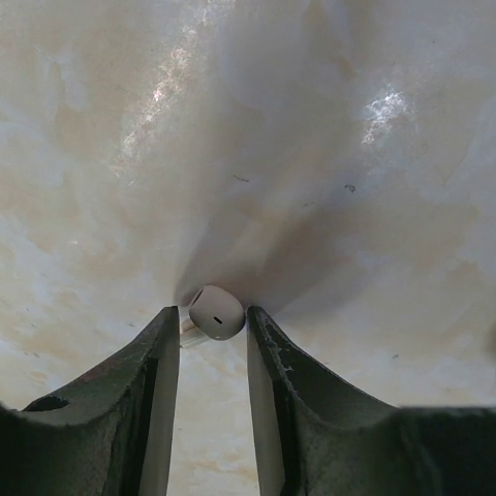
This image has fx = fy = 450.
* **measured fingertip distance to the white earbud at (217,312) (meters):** 0.006
